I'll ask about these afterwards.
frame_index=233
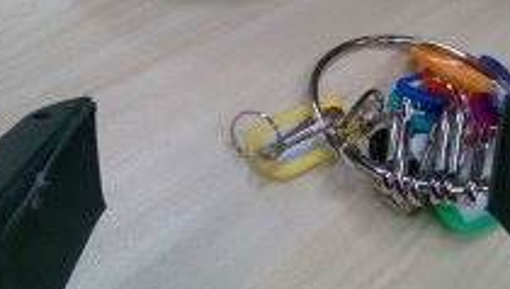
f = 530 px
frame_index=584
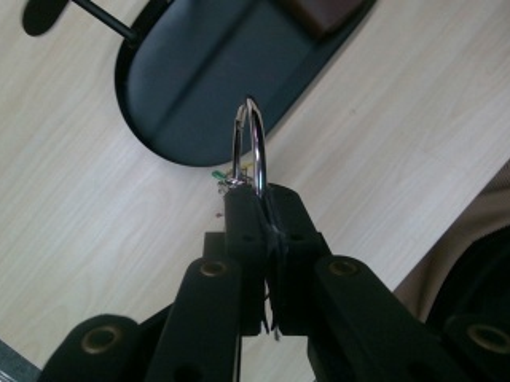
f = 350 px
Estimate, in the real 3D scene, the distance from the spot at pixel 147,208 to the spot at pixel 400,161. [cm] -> approximately 25.5 cm
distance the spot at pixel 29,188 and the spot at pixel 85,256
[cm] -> approximately 8.7 cm
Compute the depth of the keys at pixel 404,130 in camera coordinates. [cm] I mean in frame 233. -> approximately 18.6 cm
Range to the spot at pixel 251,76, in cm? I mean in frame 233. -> approximately 20.2 cm
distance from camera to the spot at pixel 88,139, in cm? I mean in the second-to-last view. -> approximately 9.3 cm
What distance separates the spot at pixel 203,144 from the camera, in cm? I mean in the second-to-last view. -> approximately 18.1 cm
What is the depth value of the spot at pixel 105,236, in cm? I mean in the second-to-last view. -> approximately 15.7 cm
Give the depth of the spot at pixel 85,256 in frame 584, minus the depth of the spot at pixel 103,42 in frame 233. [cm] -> 14.4 cm
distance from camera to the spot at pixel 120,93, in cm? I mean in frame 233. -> approximately 18.2 cm
